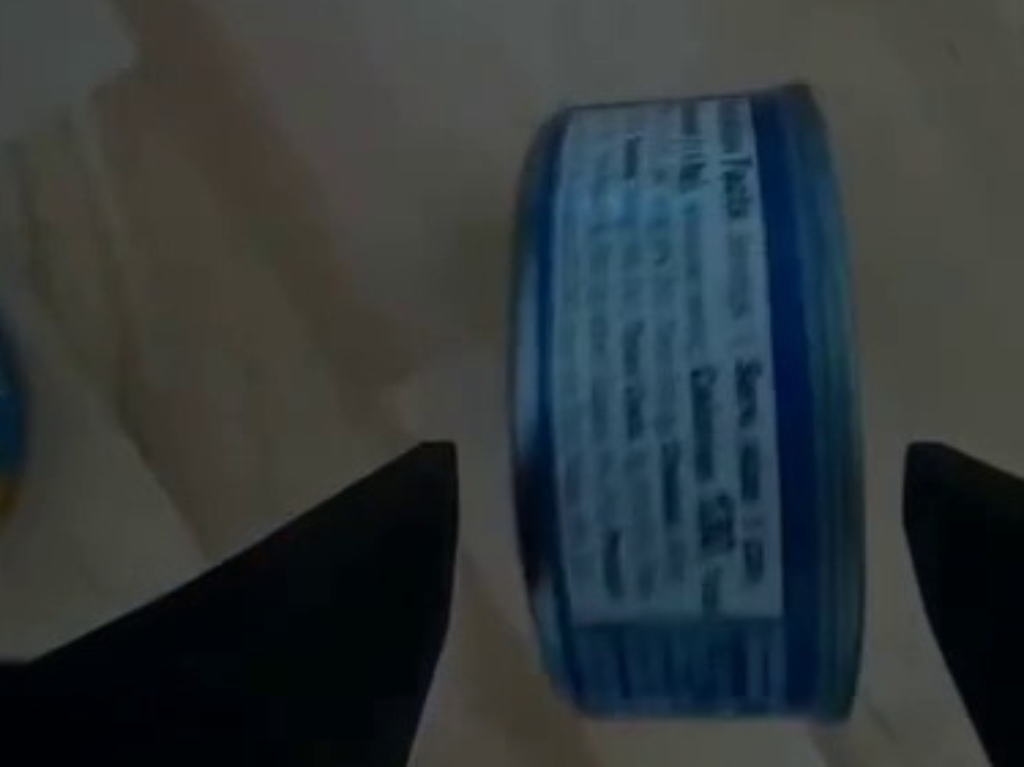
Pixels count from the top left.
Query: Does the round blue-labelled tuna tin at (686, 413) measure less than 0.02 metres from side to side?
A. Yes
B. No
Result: B.
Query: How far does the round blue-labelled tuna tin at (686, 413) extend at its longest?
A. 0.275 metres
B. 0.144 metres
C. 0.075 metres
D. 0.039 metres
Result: C.
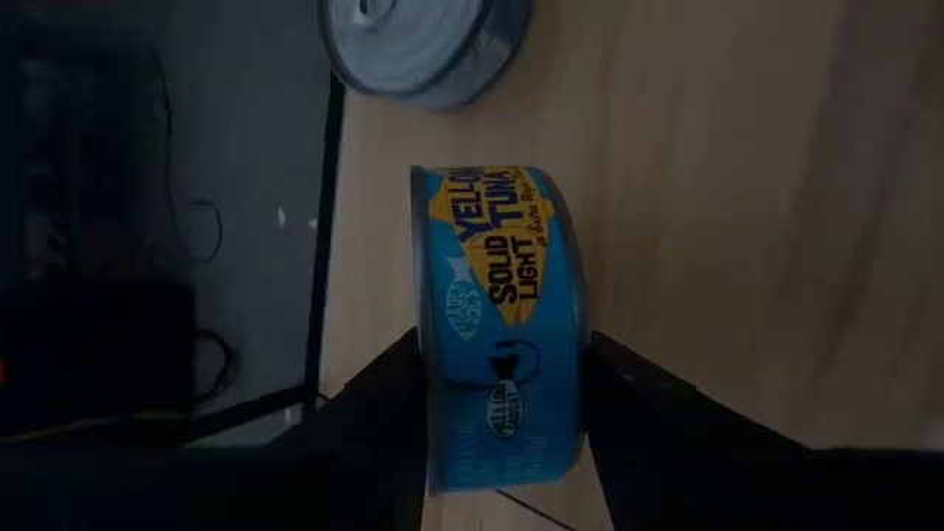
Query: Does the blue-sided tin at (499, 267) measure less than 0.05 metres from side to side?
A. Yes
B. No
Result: A.
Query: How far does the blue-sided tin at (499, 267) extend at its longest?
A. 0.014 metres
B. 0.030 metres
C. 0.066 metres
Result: C.
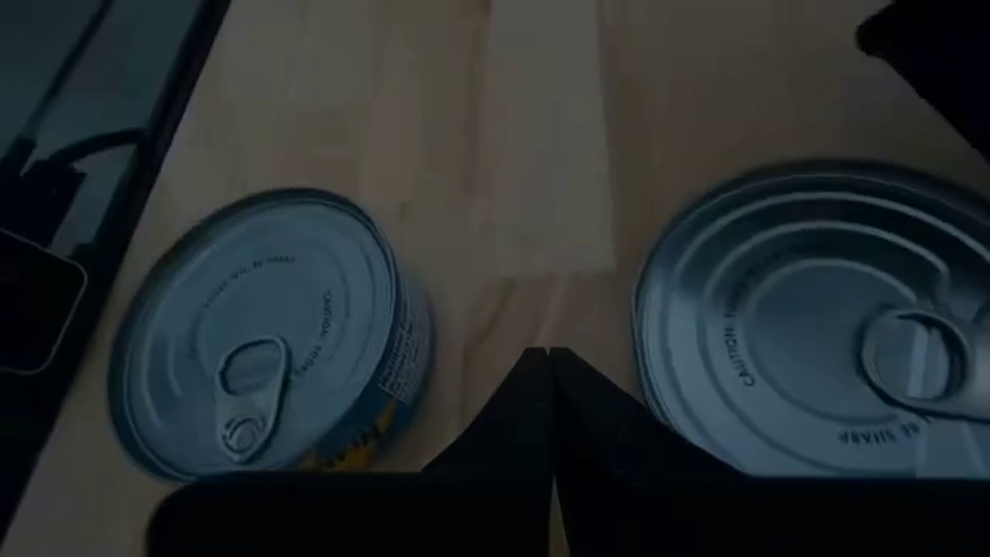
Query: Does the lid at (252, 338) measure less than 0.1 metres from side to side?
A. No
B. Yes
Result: B.
